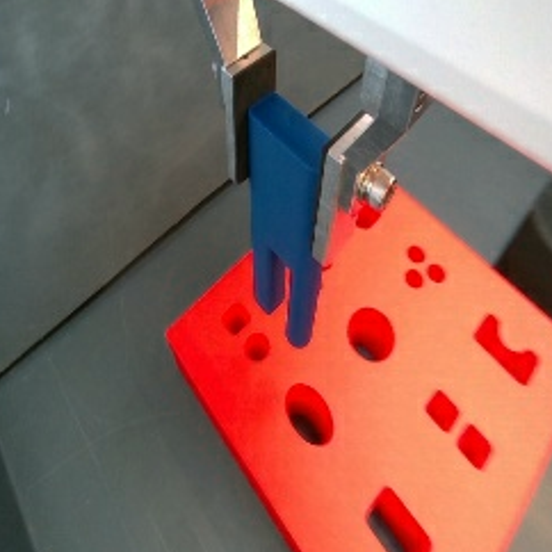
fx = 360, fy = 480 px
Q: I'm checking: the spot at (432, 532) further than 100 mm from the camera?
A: yes
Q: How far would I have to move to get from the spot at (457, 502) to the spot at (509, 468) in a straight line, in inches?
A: Somewhere around 1.6 in.
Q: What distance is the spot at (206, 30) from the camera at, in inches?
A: Close to 5.1 in.
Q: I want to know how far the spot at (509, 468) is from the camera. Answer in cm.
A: About 23.5 cm from the camera.
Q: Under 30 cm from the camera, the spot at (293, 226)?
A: yes
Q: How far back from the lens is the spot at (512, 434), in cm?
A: Depth: 24.5 cm.
